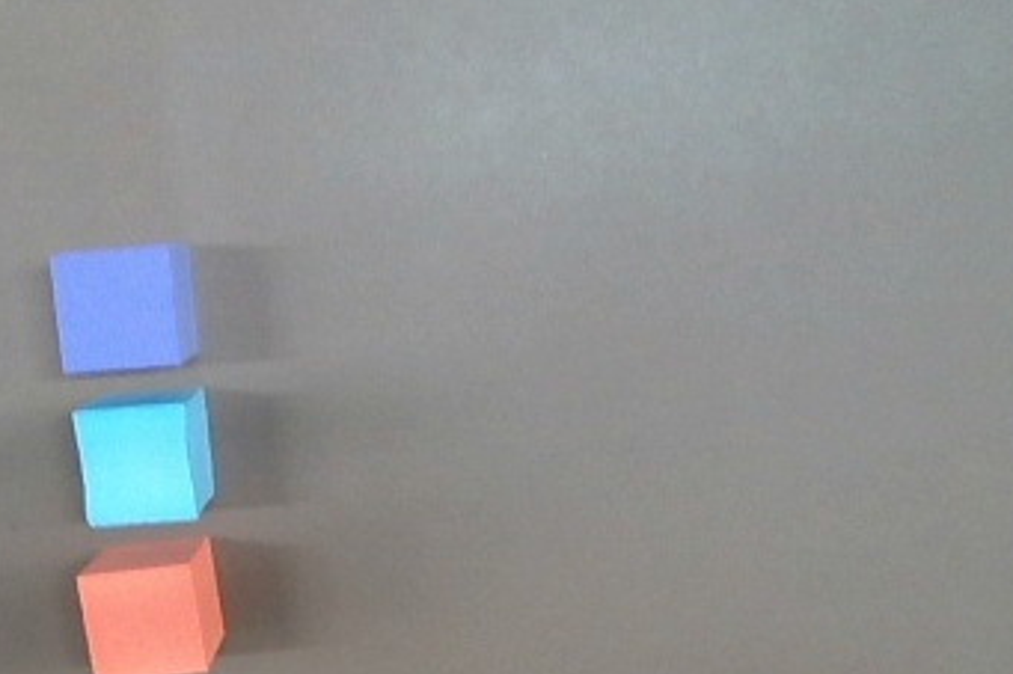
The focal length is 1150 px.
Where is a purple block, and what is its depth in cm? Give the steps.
Position in the image: (120, 307)
Edges: (119, 247), (130, 371)
Span in pixels = sqrt((130 - 119)**2 + (371 - 247)**2) = 124 px
True span ~ 6.2 cm
Depth = focal length * true span / span in pixels = 1150 * 6.2 / 124 = 57.5 cm
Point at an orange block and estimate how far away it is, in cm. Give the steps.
Position in the image: (150, 607)
Edges: (82, 619), (221, 602)
Span in pixels = sqrt((221 - 82)**2 + (619 - 602)**2) = 140 px
True span ~ 7.5 cm
Depth = focal length * true span / span in pixels = 1150 * 7.5 / 140 = 61.6 cm
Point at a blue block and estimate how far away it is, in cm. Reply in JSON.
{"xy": [138, 458], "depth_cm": 59.4}
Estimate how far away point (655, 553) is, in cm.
64.4
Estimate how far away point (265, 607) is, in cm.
66.5
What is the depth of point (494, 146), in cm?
59.9
